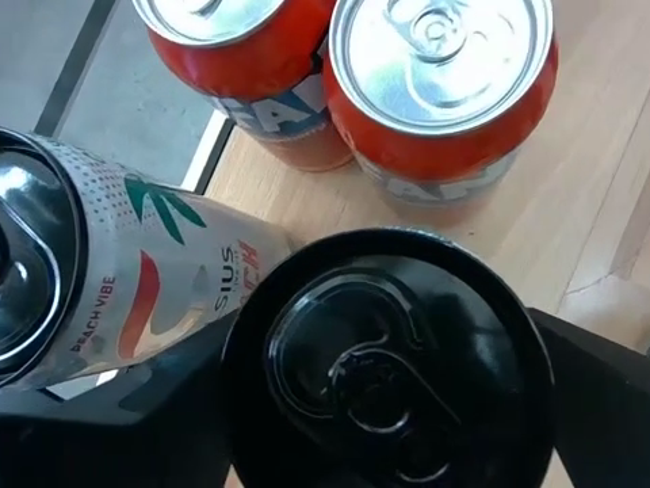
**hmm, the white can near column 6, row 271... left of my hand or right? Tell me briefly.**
The white can near column 6, row 271? left.

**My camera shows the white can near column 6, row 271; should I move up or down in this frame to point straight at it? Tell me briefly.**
Looks like up.

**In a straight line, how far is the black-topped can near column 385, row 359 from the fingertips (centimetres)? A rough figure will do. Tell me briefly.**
Approximately 3 cm.

